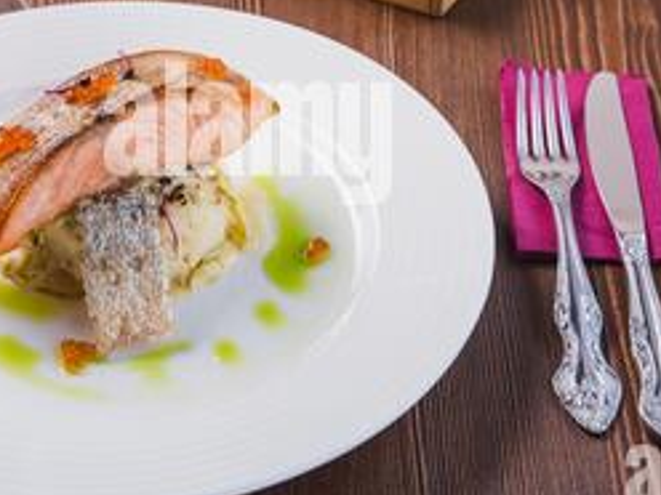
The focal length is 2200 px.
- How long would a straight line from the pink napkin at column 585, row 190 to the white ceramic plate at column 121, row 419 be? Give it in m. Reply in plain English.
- The pink napkin at column 585, row 190 and the white ceramic plate at column 121, row 419 sit about 0.227 m from each other.
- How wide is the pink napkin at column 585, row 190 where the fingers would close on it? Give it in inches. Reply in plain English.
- Edge to edge, the pink napkin at column 585, row 190 spans 2.6 in.
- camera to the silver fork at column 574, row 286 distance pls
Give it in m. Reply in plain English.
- The estimated depth of the silver fork at column 574, row 286 from the camera is 0.832 m.
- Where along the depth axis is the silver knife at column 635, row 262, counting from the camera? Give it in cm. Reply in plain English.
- The camera is separated from the silver knife at column 635, row 262 by 84.3 cm.
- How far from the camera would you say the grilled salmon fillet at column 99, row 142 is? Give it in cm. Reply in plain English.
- The depth of the grilled salmon fillet at column 99, row 142 is 81.5 cm.
